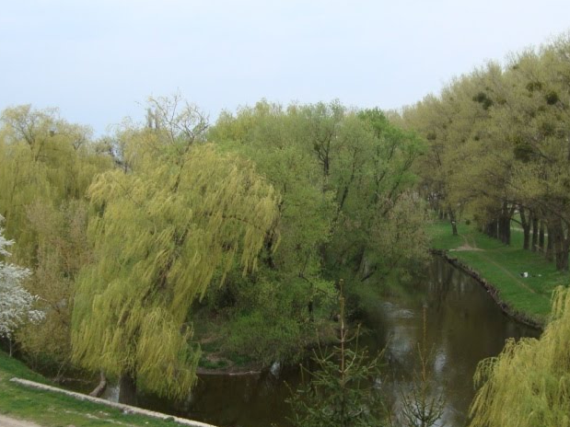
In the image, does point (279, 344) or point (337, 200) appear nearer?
point (279, 344)

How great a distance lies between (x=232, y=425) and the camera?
65.9 feet

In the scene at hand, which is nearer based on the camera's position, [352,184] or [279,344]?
[279,344]

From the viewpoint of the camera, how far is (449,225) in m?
63.0

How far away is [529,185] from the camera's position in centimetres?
3135

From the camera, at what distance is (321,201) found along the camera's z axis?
25.9 meters

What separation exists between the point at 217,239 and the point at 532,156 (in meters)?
19.3

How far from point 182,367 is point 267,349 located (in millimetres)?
4811

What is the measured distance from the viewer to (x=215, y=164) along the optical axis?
21388 mm

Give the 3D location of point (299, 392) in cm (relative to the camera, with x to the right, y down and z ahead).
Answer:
(22, 257, 954)

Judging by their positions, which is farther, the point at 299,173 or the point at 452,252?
the point at 452,252

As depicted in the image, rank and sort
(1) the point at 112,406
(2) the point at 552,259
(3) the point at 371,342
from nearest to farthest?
(1) the point at 112,406
(3) the point at 371,342
(2) the point at 552,259

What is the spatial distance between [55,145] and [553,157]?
23.3 m

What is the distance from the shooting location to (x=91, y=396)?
66.4 ft

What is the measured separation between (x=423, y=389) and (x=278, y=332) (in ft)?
52.6

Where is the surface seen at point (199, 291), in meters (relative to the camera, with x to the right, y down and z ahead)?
(-2.56, 2.34, 20.20)

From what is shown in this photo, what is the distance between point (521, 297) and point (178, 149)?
20.2 meters

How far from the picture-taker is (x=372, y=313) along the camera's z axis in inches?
1311

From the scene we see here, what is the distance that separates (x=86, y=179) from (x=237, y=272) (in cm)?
1088

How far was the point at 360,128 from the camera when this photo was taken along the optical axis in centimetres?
3181

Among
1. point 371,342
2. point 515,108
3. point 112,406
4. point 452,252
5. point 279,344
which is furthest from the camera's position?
point 452,252

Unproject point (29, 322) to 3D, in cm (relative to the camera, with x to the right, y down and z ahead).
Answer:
(-747, 320, 2004)

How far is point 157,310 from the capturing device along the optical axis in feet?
62.6
